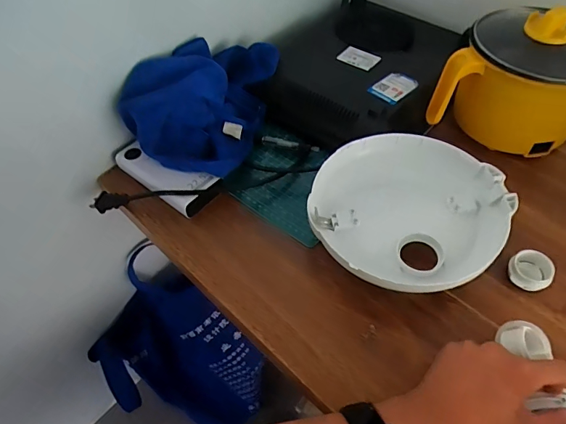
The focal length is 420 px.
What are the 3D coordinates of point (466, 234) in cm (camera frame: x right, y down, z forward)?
(20.0, 2.5, 46.2)

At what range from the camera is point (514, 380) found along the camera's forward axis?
33.5 centimetres

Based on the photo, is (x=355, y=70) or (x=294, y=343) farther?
(x=355, y=70)

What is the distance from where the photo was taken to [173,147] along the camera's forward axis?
0.54 metres

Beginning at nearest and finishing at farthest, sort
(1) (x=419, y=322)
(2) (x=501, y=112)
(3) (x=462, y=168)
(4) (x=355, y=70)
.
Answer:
(1) (x=419, y=322), (3) (x=462, y=168), (2) (x=501, y=112), (4) (x=355, y=70)

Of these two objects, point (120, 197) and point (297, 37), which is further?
point (297, 37)

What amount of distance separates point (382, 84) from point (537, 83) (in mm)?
187

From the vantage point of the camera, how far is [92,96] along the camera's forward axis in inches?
17.64

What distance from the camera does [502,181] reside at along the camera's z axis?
474mm

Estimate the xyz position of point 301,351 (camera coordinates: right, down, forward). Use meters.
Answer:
(0.018, 0.138, 0.420)

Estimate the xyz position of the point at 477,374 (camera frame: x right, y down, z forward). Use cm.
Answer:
(15.8, 13.2, 34.3)

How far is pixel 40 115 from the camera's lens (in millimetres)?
351

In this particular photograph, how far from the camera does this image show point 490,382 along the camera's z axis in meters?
0.34

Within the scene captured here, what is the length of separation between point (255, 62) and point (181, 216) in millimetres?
258

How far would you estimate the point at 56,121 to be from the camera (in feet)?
1.26

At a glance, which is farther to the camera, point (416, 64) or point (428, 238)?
point (416, 64)

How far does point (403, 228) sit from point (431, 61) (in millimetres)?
318

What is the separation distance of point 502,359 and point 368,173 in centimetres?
23.8

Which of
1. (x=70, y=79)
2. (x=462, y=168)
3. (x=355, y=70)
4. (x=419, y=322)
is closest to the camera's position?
(x=70, y=79)

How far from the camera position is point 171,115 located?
52.2cm

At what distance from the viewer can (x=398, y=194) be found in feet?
1.60

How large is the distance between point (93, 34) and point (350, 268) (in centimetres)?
34.4

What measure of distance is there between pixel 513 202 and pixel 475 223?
43 millimetres
